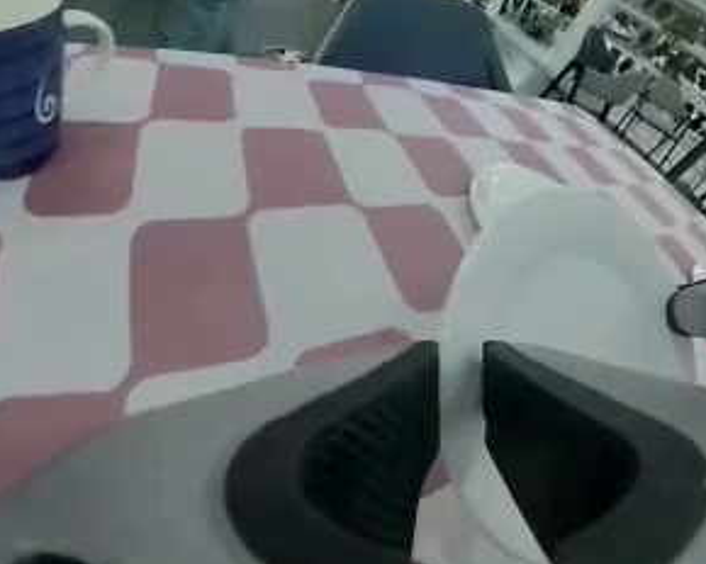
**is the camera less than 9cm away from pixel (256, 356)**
Nope

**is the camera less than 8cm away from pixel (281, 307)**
Nope

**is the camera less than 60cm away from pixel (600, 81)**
Nope

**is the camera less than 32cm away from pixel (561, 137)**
Nope

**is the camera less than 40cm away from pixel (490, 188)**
Yep

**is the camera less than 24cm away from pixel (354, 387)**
Yep

